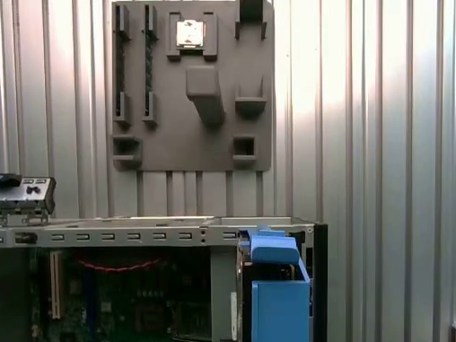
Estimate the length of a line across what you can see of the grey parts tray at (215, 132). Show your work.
Real size ≈ 19.9 cm
Opposite edges: (113, 85), (272, 85)
Apparent size = 272 − 113 = 159 px
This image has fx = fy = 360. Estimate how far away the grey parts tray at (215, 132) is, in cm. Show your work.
Depth = focal length × real size ÷ apparent size = 360 × 19.9 ÷ 159 = 45.1 cm
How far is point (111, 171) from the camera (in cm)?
46.7
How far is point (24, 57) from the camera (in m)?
0.458
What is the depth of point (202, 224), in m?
0.319
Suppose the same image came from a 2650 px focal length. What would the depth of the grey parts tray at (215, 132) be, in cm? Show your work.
Depth = focal length × real size ÷ apparent size = 2650 × 19.9 ÷ 159 = 331.7 cm
